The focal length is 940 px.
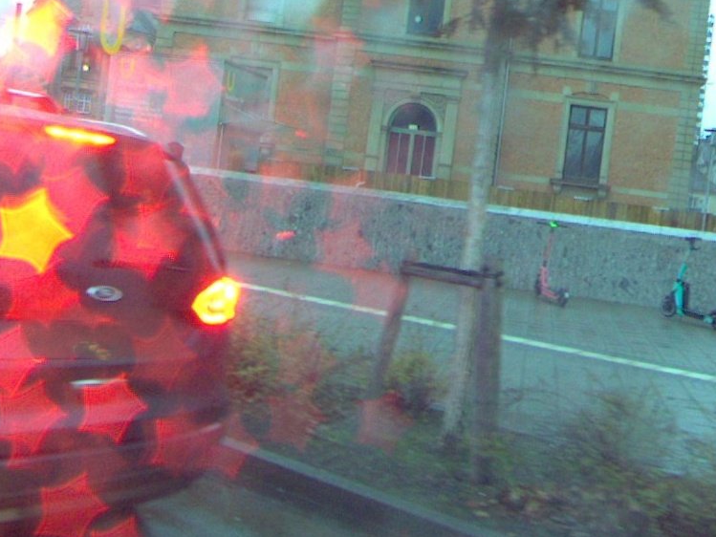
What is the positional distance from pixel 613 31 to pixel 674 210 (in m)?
24.3

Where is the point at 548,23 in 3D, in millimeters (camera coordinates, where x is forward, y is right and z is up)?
(5926, 1227, 1521)

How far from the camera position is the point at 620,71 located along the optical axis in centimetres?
3233

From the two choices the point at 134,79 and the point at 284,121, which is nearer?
the point at 134,79

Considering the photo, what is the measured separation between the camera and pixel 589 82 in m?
32.8

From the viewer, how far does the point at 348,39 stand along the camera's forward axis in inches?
1321

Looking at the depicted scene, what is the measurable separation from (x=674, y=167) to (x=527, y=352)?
25.0m

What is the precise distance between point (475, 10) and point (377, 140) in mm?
28093

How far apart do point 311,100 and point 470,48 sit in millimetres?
6220

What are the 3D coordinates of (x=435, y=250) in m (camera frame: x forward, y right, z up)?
(16.24, 1.37, 0.29)

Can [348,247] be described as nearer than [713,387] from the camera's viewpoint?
No

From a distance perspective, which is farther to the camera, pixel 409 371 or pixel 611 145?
pixel 611 145

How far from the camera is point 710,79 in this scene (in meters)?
31.9

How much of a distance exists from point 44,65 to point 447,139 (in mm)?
22832

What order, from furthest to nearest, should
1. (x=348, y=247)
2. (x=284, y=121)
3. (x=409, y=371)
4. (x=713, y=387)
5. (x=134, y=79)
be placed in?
(x=284, y=121) > (x=134, y=79) > (x=348, y=247) > (x=713, y=387) > (x=409, y=371)

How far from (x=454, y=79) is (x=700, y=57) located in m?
8.75

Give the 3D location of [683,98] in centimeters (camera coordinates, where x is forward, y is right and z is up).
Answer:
(3209, 1153, 579)

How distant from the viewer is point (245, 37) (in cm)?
3508

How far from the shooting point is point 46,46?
11.3 meters

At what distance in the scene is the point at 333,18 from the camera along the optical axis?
34.5 metres

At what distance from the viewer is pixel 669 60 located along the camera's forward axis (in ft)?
106

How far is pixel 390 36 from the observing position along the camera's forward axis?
3327 cm

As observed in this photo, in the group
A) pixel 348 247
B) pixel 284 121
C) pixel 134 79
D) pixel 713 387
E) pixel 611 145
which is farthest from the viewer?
pixel 284 121
